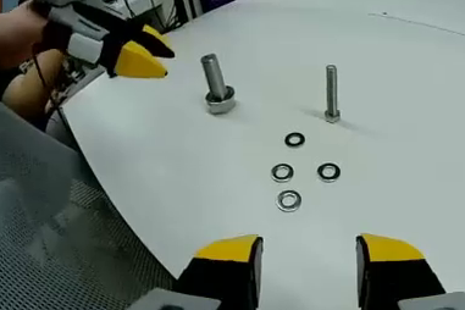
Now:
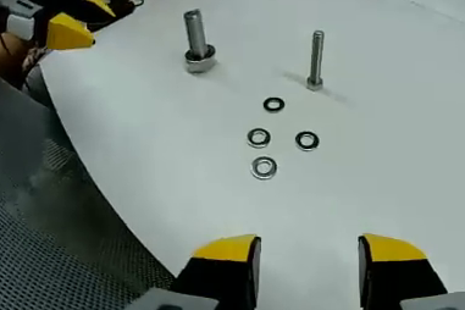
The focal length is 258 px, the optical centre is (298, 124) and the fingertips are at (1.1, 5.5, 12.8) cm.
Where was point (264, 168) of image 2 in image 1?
[289, 201]
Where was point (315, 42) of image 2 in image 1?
[329, 76]
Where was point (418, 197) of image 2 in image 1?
[439, 215]
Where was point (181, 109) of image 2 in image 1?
[205, 149]
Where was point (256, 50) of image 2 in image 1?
[274, 88]
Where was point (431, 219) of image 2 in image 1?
[453, 235]
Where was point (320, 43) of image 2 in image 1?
[334, 77]
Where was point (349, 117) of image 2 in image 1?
[368, 146]
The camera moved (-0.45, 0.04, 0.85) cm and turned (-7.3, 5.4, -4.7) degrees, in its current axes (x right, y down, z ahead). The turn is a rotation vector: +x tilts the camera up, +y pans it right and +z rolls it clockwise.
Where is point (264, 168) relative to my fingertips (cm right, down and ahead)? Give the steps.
Same point in image 1: (289, 201)
Lens distortion: small
With the camera's turn undone = (289, 201) rotated by (7.3, -5.4, 4.7) degrees = (260, 165)
Shift in x = 260 - 264 = -4 px, too small to triangulate
Estimated depth ≈ 19.4 cm
Right of the camera = (x - centre x) * depth / focal length = (264 - 298) * 19.4 / 258 = -2.6 cm
Down from the camera = (y - centre y) * depth / focal length = (168 - 124) * 19.4 / 258 = 3.3 cm
From the fingertips = (right, down, depth) - fingertips = (-2.6, 3.3, 19.4) - (1.1, 5.5, 12.8) = (-3.7, -2.2, 6.6) cm
Between the fingers? no
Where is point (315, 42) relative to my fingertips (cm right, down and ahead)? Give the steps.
Same point in image 1: (329, 76)
Lens distortion: small
With the camera's turn undone = (329, 76) rotated by (7.3, -5.4, 4.7) degrees = (310, 43)
Shift in x = 310 - 315 = -5 px, too small to triangulate
Estimated depth ≈ 22.0 cm
Right of the camera ≈ 1.5 cm
Down from the camera ≈ -7.3 cm
From the fingertips = (right, down, depth) - fingertips = (1.5, -7.3, 22.0) - (1.1, 5.5, 12.8) = (0.4, -12.8, 9.2) cm
Between the fingers? no
